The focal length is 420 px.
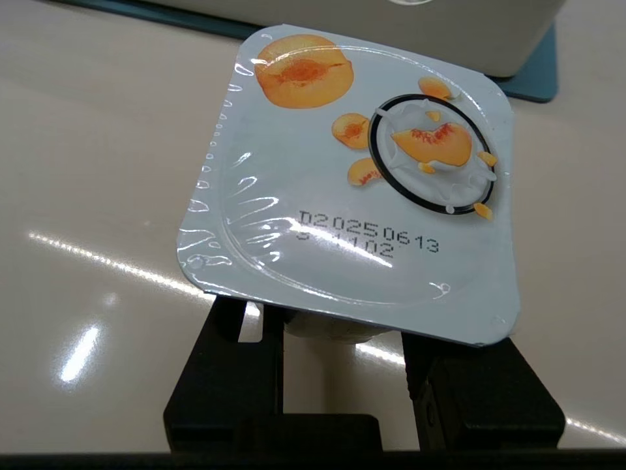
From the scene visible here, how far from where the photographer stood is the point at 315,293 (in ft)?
0.246

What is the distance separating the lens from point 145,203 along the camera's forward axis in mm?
178

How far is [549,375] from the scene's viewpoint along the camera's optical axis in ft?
0.522

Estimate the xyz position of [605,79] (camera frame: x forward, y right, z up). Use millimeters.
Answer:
(229, 155, 82)

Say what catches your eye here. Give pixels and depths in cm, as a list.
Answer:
- small sealed cup (349,188): 8.3 cm

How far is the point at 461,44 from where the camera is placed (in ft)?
0.654

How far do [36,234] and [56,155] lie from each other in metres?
0.039

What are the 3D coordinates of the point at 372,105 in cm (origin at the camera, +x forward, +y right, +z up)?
(9.3, 1.3, 2.8)

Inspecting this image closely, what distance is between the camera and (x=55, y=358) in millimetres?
149

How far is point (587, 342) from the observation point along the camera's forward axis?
0.166m

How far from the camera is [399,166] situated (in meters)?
0.086

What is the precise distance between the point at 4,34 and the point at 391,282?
249 millimetres

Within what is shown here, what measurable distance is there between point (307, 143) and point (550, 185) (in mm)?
155

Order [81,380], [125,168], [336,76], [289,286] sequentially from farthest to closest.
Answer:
[125,168] > [81,380] > [336,76] > [289,286]

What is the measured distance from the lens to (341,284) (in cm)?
7.6

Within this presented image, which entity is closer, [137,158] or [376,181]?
[376,181]

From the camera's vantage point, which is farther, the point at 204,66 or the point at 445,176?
the point at 204,66

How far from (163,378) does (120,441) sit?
0.077 feet
